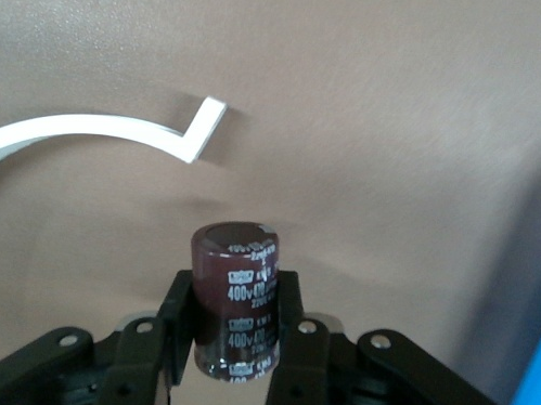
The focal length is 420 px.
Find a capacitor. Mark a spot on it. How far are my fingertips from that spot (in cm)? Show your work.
Where the fingertips would meet: pixel (236, 310), depth ~ 16.4 cm
Capacitor: pixel (235, 303), depth ~ 13.0 cm
Ahead = object depth - fingertip depth = 13.0 - 16.4 = -3.4 cm
Right of the fingertips ~ 0.2 cm
Down from the fingertips ~ -1.5 cm
Total distance = sqrt(ahead**2 + right**2 + down**2) = sqrt((-3.4)**2 + 0.2**2 + (-1.5)**2) = 3.7 cm
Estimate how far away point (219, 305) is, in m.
0.131
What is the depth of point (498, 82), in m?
0.181
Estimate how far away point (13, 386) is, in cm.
9.3
